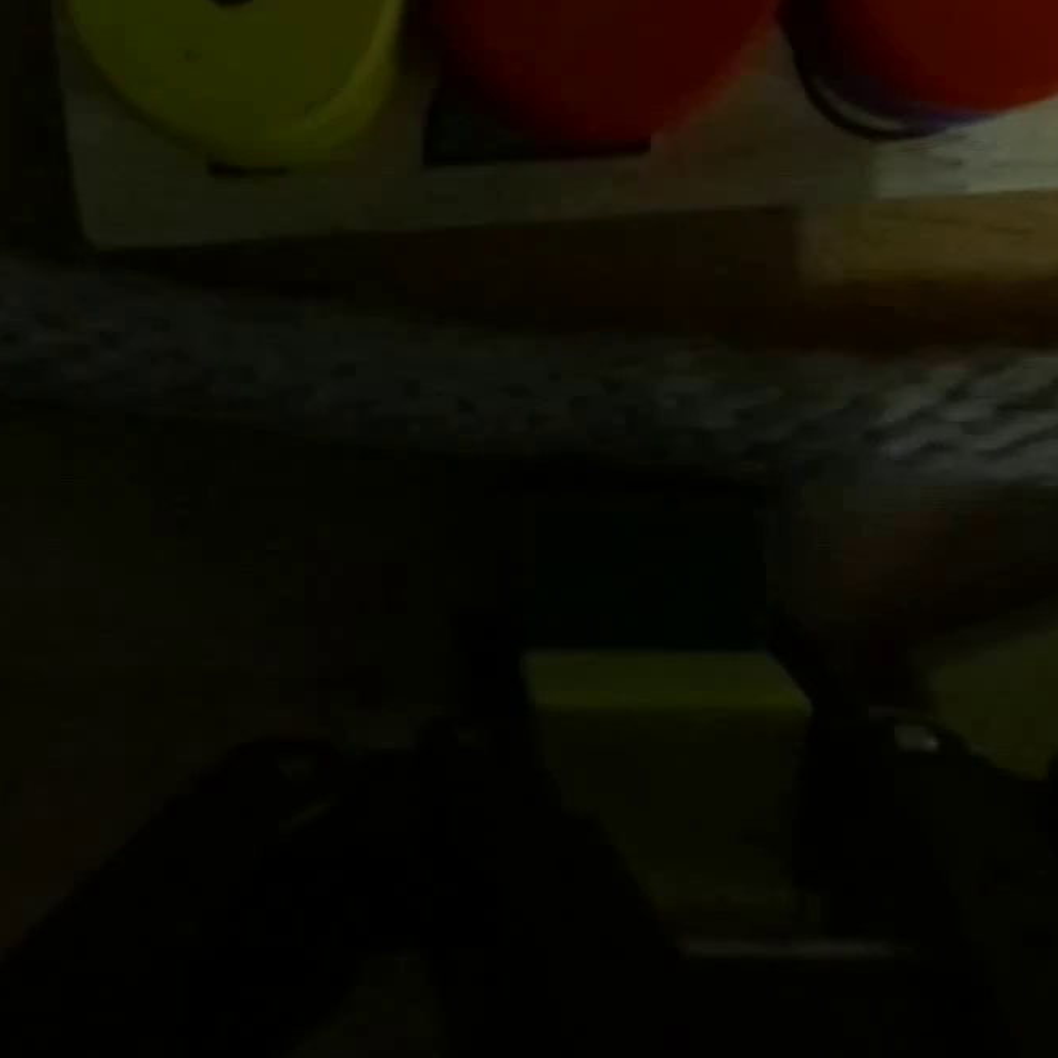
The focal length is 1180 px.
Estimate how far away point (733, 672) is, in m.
0.145
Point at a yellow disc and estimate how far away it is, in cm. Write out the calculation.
Location: (239, 37)
Opposite edges: (90, 57), (396, 57)
Span in the image = 396 - 90 = 306 px
Real span ≈ 3.3 cm
Depth = focal length * real span / span in the image = 1180 * 3.3 / 306 = 12.7 cm
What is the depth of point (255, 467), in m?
0.172
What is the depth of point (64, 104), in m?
0.160
